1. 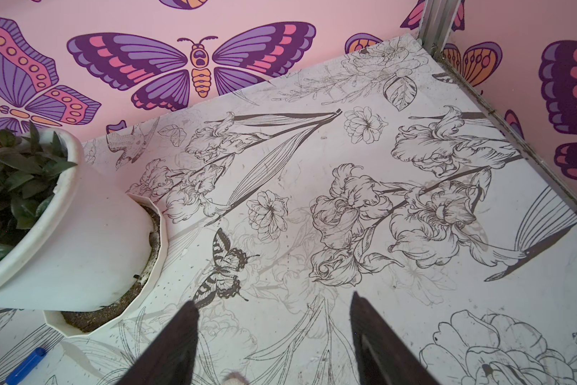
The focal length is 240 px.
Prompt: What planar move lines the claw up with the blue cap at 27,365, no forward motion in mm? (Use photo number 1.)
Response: The move is 271 mm to the left and 208 mm down.

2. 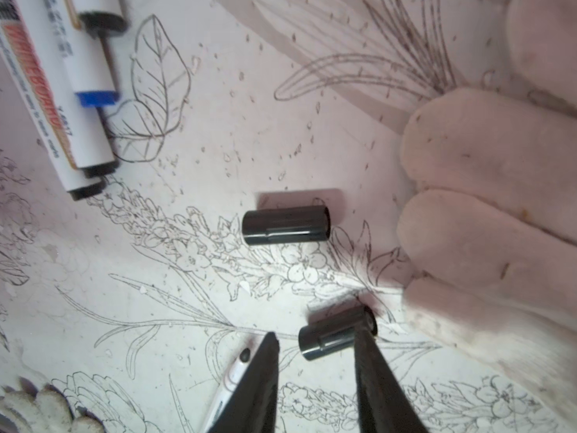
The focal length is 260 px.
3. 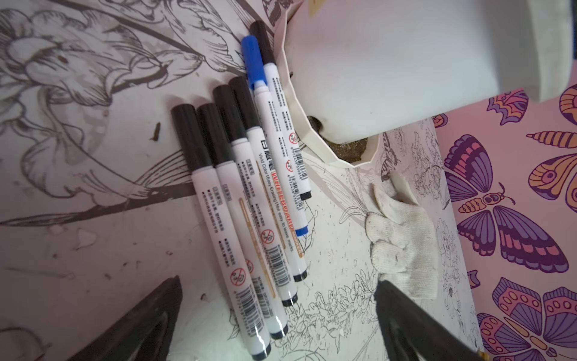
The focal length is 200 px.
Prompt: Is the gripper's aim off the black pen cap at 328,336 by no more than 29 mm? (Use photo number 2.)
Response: Yep.

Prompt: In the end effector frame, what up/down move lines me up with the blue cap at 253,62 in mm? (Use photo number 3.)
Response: Estimate: 91 mm up.

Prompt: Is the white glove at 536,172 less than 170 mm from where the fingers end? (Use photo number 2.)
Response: Yep.

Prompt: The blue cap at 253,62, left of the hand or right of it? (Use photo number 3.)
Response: My answer: left.

